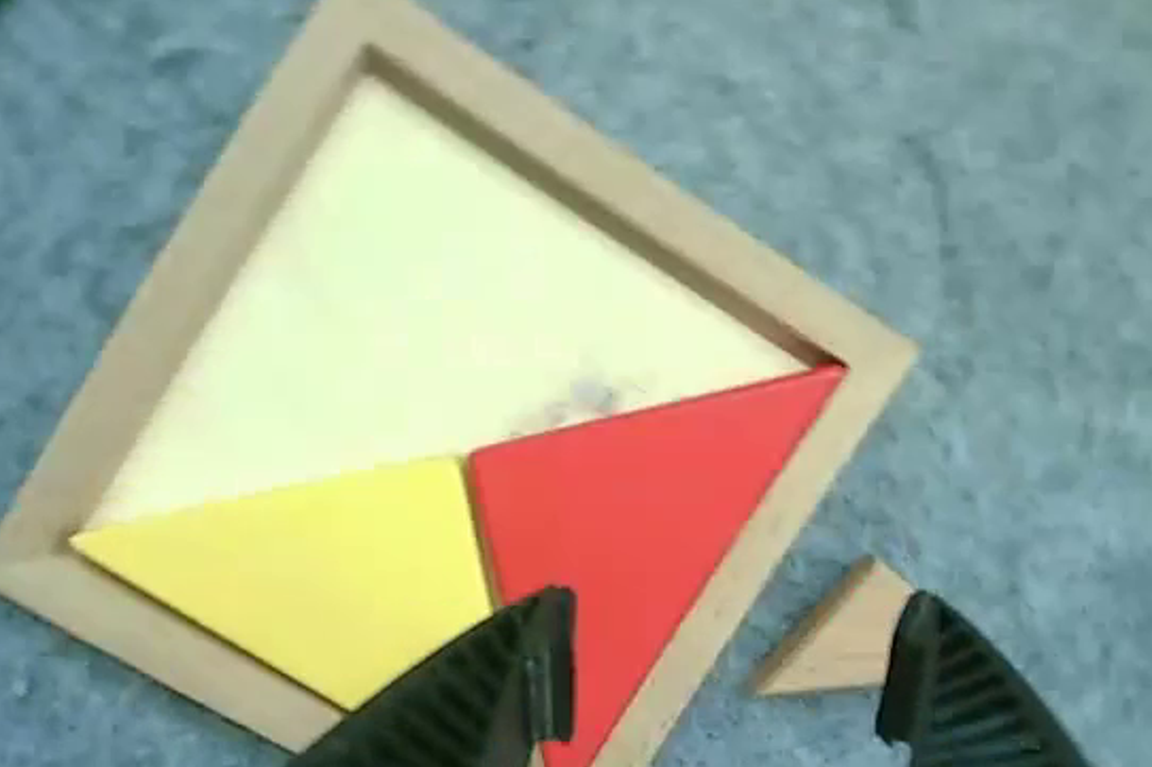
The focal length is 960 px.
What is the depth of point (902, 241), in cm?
17.8
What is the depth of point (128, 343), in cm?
16.5
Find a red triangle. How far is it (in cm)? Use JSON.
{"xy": [657, 487], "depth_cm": 17.0}
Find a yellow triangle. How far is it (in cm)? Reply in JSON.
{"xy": [294, 566], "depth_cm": 16.8}
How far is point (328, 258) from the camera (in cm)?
16.9
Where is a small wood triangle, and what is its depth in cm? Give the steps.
Position in the image: (834, 638)
Edge pixels: (802, 693), (905, 582)
Apparent size = √((905 - 802)² + (693 - 582)²) = 151 px
Actual size ≈ 2.8 cm
Distance from the camera = focal length × actual size / apparent size = 960 × 2.8 / 151 = 17.8 cm
